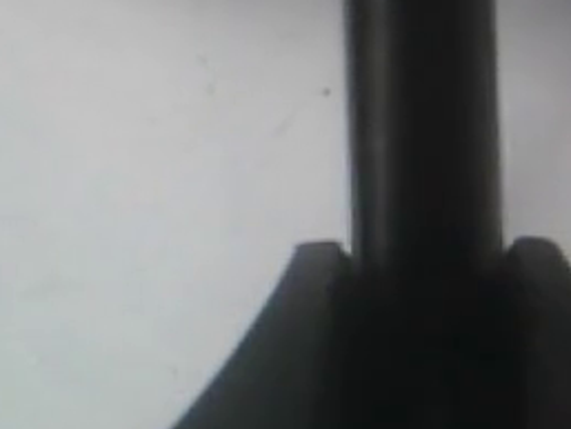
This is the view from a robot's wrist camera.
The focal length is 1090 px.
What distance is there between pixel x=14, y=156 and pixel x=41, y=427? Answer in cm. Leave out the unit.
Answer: 4.6
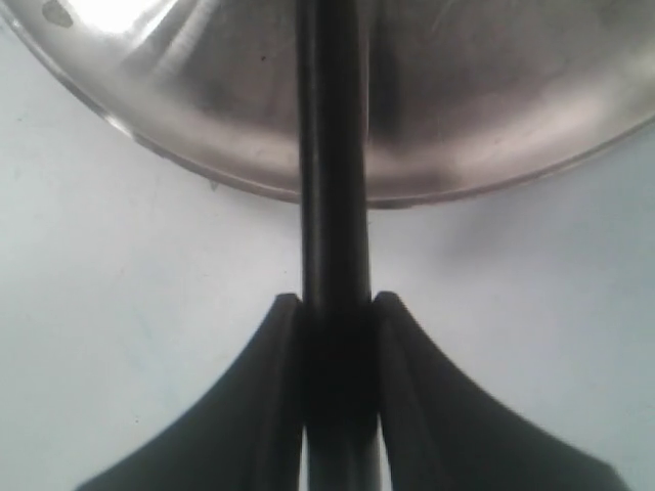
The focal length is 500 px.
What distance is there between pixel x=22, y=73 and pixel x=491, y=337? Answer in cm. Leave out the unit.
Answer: 19.6
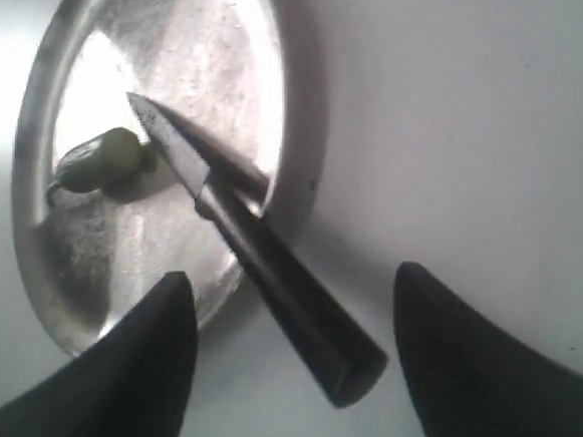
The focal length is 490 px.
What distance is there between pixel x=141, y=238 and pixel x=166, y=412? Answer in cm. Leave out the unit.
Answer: 21.3
